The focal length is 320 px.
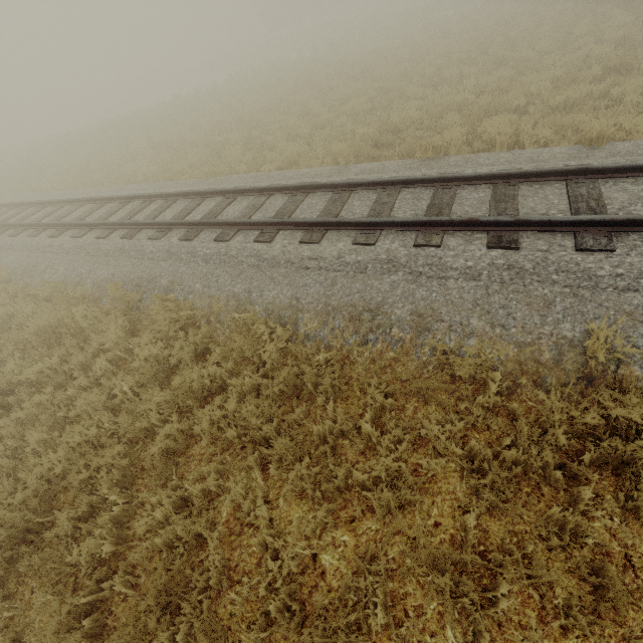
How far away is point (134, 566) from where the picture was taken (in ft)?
12.0

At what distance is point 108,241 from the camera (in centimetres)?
854

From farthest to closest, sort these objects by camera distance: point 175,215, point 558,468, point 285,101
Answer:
point 285,101 > point 175,215 > point 558,468

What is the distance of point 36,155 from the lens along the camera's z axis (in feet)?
77.7

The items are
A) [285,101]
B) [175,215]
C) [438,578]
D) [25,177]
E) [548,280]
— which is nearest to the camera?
[438,578]

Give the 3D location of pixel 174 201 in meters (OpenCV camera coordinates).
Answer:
(-4.27, -3.48, 9.32)

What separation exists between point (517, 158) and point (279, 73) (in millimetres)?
21095

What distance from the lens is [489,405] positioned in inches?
145

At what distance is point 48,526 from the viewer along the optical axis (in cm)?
422

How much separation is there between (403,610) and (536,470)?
1.87 m

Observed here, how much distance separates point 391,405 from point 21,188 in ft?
72.9

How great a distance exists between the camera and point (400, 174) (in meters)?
7.22

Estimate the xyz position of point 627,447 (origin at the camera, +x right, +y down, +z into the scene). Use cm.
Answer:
(275, 113, 289)

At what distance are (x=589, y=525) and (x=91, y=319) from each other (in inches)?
330

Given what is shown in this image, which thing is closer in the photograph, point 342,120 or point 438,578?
point 438,578

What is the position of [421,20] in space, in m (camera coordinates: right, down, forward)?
(7.54, -22.70, 24.25)

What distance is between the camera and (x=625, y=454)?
3.05 metres

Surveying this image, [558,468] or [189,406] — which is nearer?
[558,468]

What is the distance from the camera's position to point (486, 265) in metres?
4.66

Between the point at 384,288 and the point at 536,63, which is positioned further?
the point at 536,63

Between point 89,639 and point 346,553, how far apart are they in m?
2.65

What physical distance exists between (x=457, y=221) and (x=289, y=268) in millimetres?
2952
